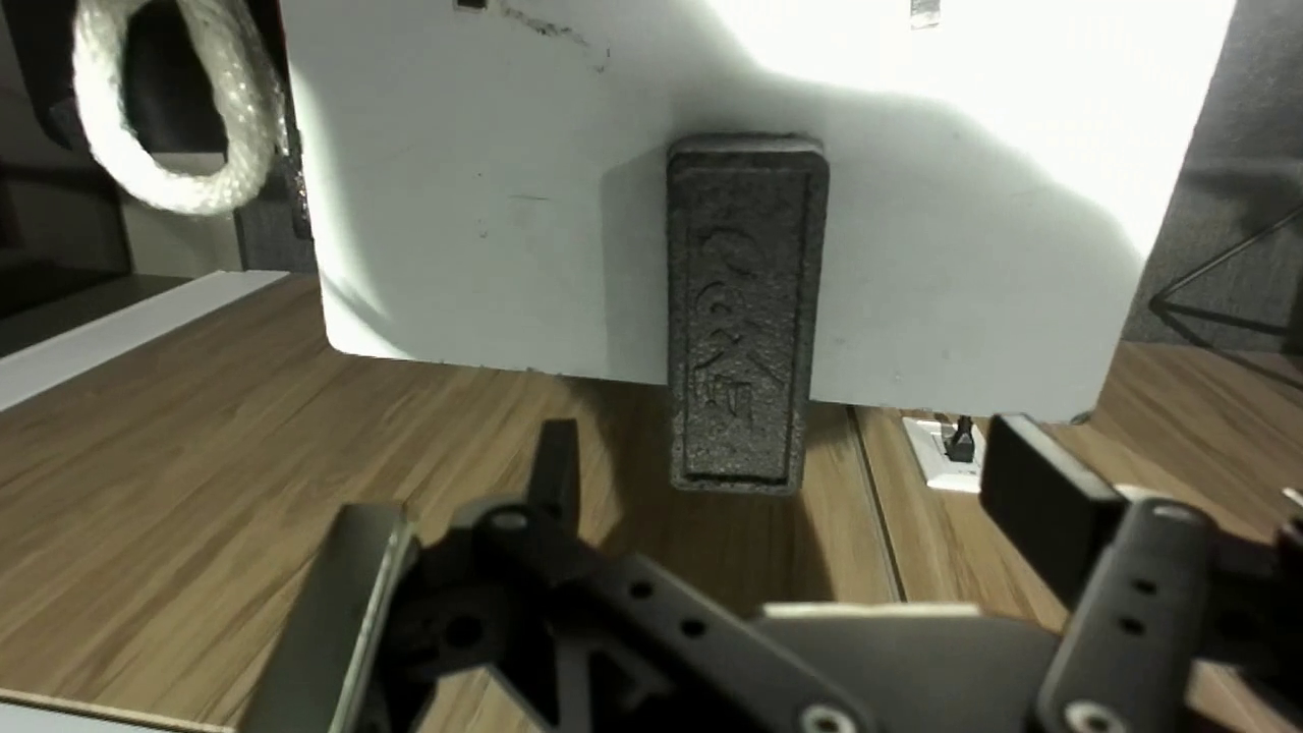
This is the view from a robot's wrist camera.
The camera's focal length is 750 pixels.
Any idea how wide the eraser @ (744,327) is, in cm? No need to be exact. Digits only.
5

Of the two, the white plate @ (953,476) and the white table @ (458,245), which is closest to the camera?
white table

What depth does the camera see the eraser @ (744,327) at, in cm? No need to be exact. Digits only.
25

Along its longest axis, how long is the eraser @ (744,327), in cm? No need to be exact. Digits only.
12

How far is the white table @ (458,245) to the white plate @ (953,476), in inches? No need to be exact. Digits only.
25

